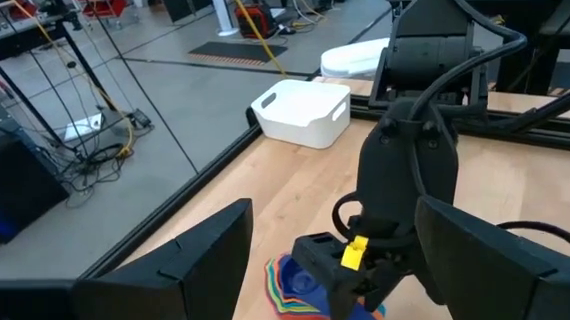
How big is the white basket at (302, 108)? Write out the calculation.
Real size ≈ 21.5 cm
Opposite edges: (253, 109), (349, 118)
Size in the image = √((349 - 253)² + (118 - 109)²) = 96 px
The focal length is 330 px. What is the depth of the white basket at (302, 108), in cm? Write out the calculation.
Distance from the camera = focal length × real size / size in the image = 330 × 21.5 / 96 = 73.9 cm
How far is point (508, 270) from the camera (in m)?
0.06
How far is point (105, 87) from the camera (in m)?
3.42
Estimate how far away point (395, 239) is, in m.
0.26
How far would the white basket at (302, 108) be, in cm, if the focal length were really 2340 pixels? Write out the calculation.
Distance from the camera = focal length × real size / size in the image = 2340 × 21.5 / 96 = 524.1 cm
